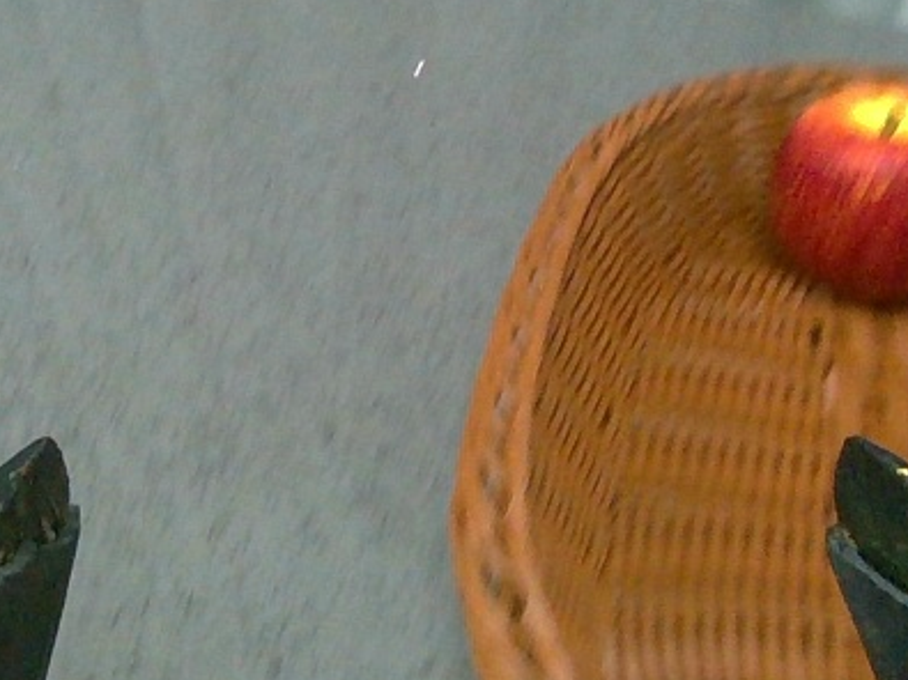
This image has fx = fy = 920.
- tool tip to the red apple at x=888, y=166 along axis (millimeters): 190
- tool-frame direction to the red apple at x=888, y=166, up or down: down
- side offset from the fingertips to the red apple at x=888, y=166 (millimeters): 163 right
